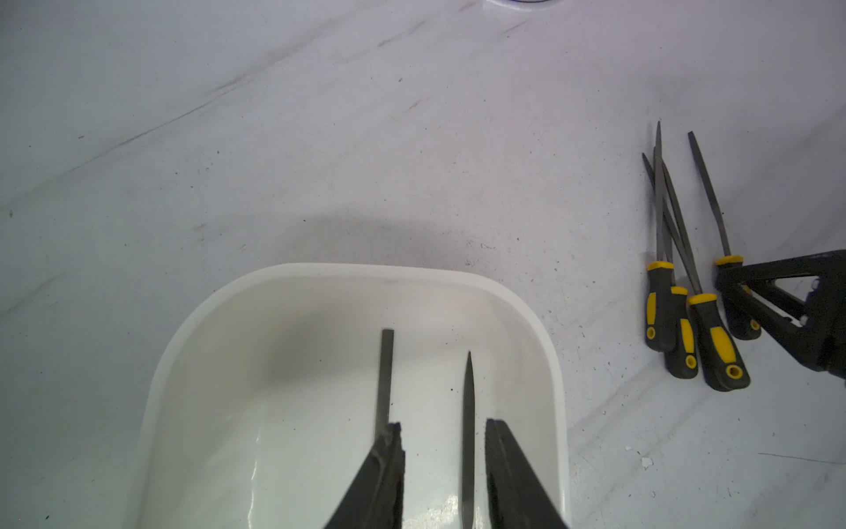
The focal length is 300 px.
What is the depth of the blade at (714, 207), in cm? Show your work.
Real size ~ 10.5 cm
Opposite edges: (690, 132), (730, 254)
Size in the image = sqrt((730 - 690)**2 + (254 - 132)**2) = 128 px
Depth = focal length * real size / size in the image = 300 * 10.5 / 128 = 24.6 cm
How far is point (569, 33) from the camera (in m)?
0.259
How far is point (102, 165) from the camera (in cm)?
17.9
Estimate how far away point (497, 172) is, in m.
0.224
